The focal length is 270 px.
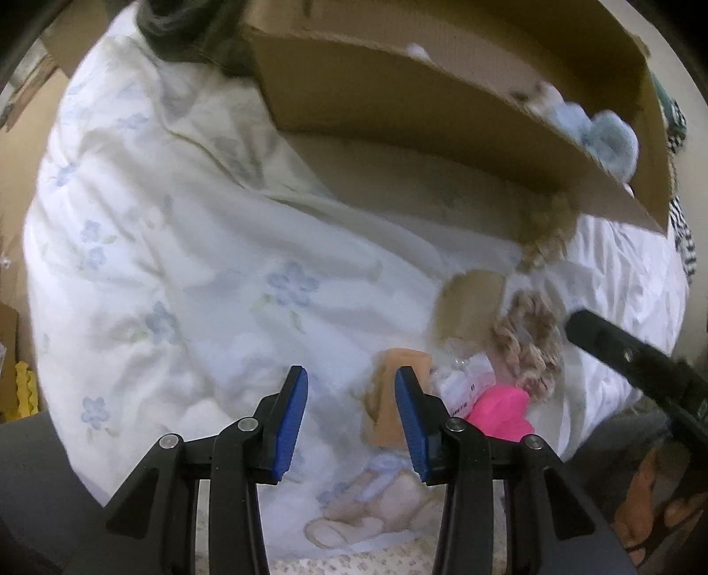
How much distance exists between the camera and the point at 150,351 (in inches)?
4.29

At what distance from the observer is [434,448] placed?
0.070 meters

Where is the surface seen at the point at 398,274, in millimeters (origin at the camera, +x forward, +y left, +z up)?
(135, -24, 14)

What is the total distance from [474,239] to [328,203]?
0.086 m

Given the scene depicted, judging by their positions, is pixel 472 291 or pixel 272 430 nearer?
pixel 272 430

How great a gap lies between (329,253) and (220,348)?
68 mm

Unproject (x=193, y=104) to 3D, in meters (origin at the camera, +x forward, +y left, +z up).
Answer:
(0.114, 0.097, 0.121)

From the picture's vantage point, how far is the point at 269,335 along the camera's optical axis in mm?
120

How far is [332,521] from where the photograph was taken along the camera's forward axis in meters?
0.122

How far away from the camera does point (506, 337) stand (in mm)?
149

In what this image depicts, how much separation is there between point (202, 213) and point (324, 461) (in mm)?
136

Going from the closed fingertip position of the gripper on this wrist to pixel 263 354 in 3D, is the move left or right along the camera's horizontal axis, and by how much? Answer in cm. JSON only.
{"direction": "left", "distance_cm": 4.0}

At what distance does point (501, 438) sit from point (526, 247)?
12.3cm

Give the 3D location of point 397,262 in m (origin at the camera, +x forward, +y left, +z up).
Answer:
(0.135, -0.023, 0.019)

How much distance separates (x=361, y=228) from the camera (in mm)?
130

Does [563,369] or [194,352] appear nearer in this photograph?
[194,352]

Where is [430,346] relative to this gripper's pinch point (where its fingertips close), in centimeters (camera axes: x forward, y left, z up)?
(0.8, -4.2, 1.1)

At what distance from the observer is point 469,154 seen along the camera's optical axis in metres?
0.127

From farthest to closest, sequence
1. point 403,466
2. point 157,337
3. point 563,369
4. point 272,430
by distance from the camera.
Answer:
1. point 563,369
2. point 403,466
3. point 157,337
4. point 272,430

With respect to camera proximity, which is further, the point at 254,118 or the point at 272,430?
the point at 254,118

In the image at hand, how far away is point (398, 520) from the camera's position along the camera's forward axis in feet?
0.432

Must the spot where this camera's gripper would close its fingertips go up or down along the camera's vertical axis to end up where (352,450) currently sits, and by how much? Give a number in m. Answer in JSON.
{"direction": "down", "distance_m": 0.043}

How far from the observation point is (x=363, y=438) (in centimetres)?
13.0

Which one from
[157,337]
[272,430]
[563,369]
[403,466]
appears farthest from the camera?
[563,369]

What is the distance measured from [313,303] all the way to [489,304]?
9.7 centimetres

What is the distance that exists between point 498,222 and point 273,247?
14.1cm

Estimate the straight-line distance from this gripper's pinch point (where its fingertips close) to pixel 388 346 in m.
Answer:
0.023
